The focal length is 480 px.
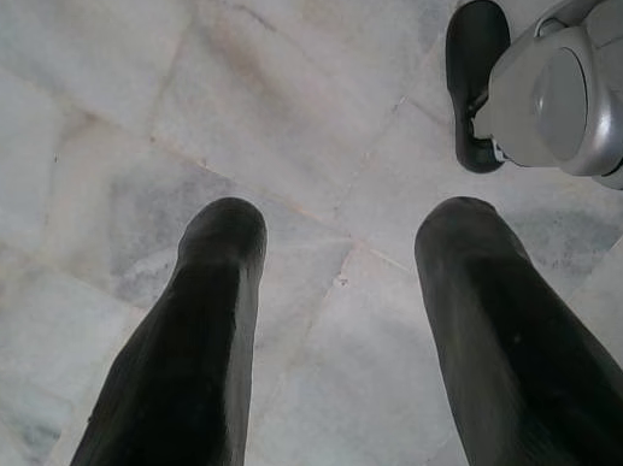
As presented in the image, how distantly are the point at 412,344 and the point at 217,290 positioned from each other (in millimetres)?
628

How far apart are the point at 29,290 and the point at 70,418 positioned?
0.227 m

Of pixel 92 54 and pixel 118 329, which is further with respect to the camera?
pixel 118 329

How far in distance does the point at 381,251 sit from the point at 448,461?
0.334m

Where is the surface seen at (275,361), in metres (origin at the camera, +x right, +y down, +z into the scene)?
(-0.052, 0.182, 0.685)

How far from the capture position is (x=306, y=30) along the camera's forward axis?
0.546m

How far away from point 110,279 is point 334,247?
32.4 centimetres

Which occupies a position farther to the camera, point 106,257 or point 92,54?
point 106,257

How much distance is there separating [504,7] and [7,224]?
70.3cm

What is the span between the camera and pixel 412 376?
2.192ft

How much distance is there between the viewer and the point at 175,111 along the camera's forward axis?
0.591m

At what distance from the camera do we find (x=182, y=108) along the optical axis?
0.589m

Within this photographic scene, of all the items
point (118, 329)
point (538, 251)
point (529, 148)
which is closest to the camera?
point (529, 148)

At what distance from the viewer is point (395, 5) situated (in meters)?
0.528

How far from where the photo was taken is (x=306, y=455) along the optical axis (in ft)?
2.394

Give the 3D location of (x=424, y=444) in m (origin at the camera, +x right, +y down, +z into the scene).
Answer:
(0.161, 0.303, 0.698)

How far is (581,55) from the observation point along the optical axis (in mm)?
230

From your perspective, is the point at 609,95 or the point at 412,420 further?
the point at 412,420

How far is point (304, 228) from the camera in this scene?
0.623m

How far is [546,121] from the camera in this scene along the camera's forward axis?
0.263m

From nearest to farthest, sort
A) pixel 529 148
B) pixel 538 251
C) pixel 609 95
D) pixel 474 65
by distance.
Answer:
pixel 609 95, pixel 529 148, pixel 474 65, pixel 538 251

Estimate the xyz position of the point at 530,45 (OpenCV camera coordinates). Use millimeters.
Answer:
(130, -111, 279)
